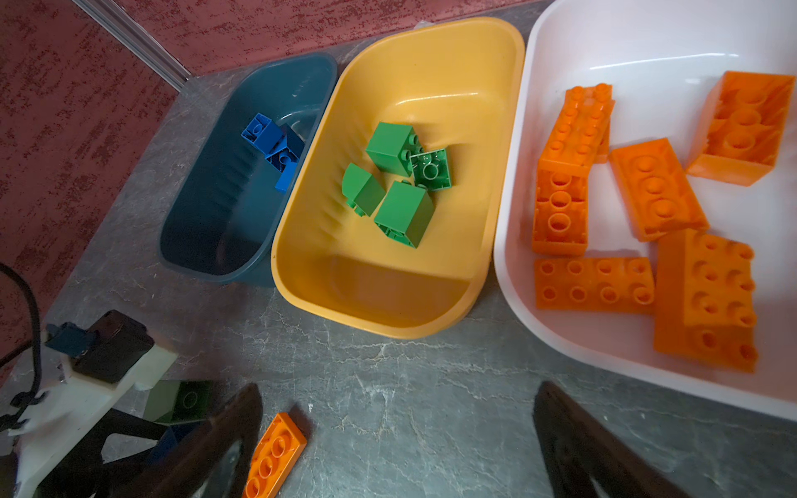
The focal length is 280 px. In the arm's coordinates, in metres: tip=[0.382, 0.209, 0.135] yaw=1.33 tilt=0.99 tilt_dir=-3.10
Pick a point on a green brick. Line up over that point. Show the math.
Green brick: at (405, 213)
Spot straight below the gripper: (458, 396)
Error right in the image: about -0.022 m
Error up in the image: about 0.121 m
Image right, in the arm's axes = (cos(yaw), sin(yaw)) = (cos(1.33), sin(1.33)) = (0.238, 0.971)
Image up, in the arm's axes = (-sin(yaw), cos(yaw)) = (-0.971, 0.238)
Move = error right * image right + error up * image up = -0.022 * (0.238, 0.971) + 0.121 * (-0.971, 0.238) = (-0.123, 0.007) m
Goal = tip + move = (0.382, 0.209) + (-0.123, 0.007) = (0.259, 0.216) m
Distance to move = sqrt((-0.123)^2 + 0.007^2) = 0.123 m
Lined up before the move (within 0.02 m)? 0.123 >= 0.02, so no
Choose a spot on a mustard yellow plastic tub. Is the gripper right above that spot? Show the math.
Mustard yellow plastic tub: at (436, 78)
Spot straight below the gripper: (458, 396)
Error right in the image: about 0.013 m, ignoring height (the point only appears left of the landing spot because of the viewpoint)
Error up in the image: about 0.264 m
Image right, in the arm's axes = (cos(yaw), sin(yaw)) = (cos(1.33), sin(1.33)) = (0.238, 0.971)
Image up, in the arm's axes = (-sin(yaw), cos(yaw)) = (-0.971, 0.238)
Move = error right * image right + error up * image up = 0.013 * (0.238, 0.971) + 0.264 * (-0.971, 0.238) = (-0.253, 0.075) m
Goal = tip + move = (0.382, 0.209) + (-0.253, 0.075) = (0.129, 0.284) m
Distance to move = sqrt((-0.253)^2 + 0.075^2) = 0.264 m
Lined up (within 0.02 m)? 0.264 >= 0.02, so no
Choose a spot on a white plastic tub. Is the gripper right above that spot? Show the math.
White plastic tub: at (657, 47)
Spot straight below the gripper: (458, 396)
Error right in the image: about 0.181 m
Error up in the image: about 0.220 m
Image right, in the arm's axes = (cos(yaw), sin(yaw)) = (cos(1.33), sin(1.33)) = (0.238, 0.971)
Image up, in the arm's axes = (-sin(yaw), cos(yaw)) = (-0.971, 0.238)
Move = error right * image right + error up * image up = 0.181 * (0.238, 0.971) + 0.220 * (-0.971, 0.238) = (-0.171, 0.228) m
Goal = tip + move = (0.382, 0.209) + (-0.171, 0.228) = (0.211, 0.437) m
Distance to move = sqrt((-0.171)^2 + 0.228^2) = 0.285 m
Lined up (within 0.02 m)? 0.285 >= 0.02, so no
